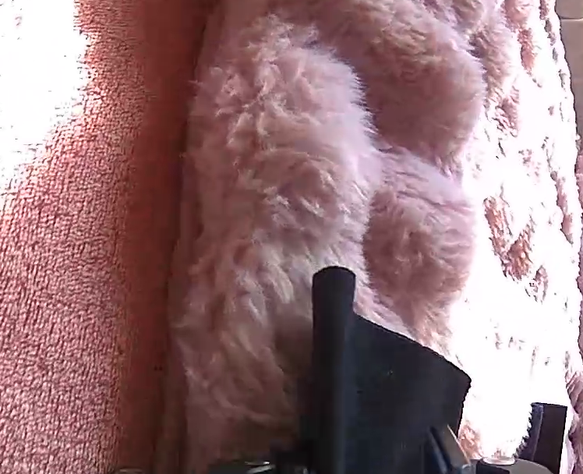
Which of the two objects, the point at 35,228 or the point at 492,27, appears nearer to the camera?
the point at 35,228

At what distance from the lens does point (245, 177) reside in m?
0.136

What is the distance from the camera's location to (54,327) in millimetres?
118

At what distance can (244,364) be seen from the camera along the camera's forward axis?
0.400ft

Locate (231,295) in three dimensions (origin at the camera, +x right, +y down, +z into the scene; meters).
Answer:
(-0.013, 0.012, 0.126)

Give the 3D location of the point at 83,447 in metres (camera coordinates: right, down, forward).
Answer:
(-0.047, 0.044, 0.116)

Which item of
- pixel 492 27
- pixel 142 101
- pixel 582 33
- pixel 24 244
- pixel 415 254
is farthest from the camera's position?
pixel 582 33

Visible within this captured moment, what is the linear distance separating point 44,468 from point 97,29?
0.105 m

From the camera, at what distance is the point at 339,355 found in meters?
0.125

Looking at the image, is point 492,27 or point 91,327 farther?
point 492,27

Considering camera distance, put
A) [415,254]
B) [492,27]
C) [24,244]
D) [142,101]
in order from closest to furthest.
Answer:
[24,244]
[142,101]
[415,254]
[492,27]

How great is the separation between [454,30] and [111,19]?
5.11 inches

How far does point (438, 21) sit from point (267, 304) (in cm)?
13.3

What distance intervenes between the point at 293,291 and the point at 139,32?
0.082 m

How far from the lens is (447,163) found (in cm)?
20.4

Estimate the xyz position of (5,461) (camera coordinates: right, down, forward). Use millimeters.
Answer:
(-60, 43, 102)

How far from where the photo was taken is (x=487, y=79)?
0.892 ft

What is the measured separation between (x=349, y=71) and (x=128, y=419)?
4.36 inches

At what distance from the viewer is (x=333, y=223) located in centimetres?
14.7

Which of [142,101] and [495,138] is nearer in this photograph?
[142,101]

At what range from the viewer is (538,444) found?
373 mm

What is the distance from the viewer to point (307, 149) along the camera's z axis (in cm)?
14.2
